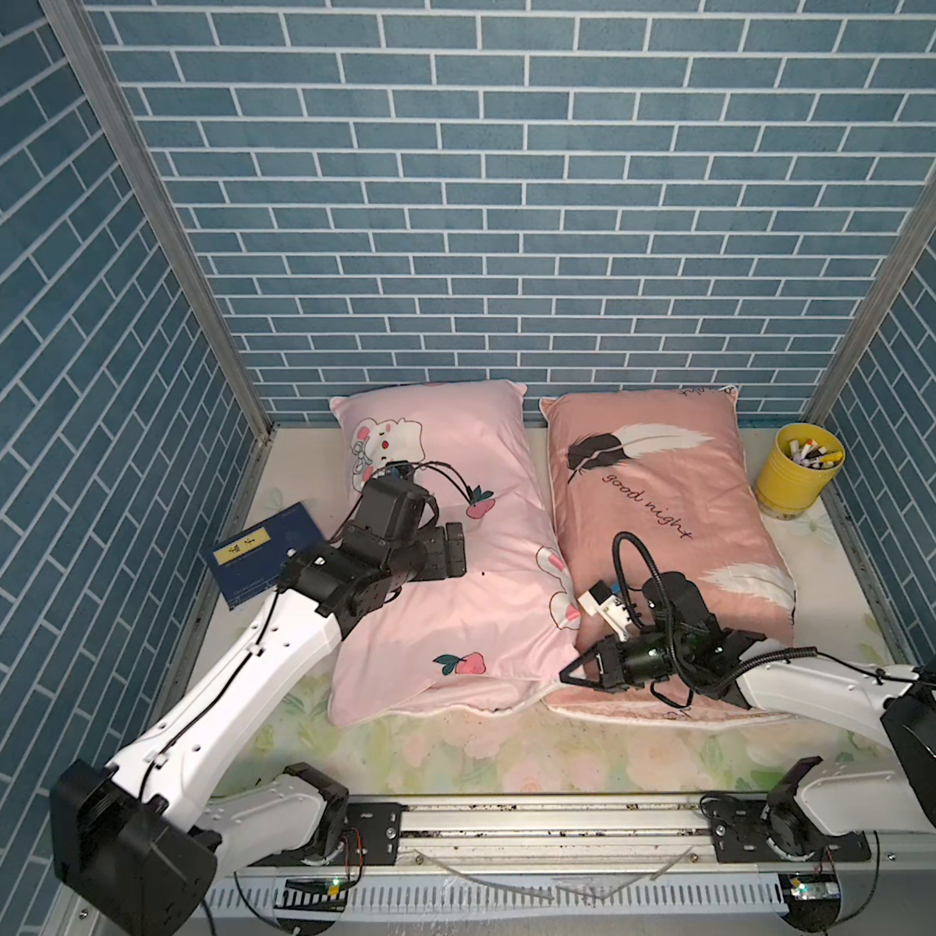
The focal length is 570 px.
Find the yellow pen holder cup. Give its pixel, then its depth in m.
(799, 463), 0.994 m
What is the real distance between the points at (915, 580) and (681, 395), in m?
0.519
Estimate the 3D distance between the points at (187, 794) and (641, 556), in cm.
49.4
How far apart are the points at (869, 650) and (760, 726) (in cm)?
23.7
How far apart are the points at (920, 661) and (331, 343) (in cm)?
118.2
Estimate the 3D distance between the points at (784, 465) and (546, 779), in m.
0.640
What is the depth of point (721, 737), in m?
0.837
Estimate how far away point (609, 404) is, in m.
1.189
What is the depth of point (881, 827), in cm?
55.6
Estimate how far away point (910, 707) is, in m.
0.457
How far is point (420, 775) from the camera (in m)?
0.802
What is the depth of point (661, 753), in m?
0.821
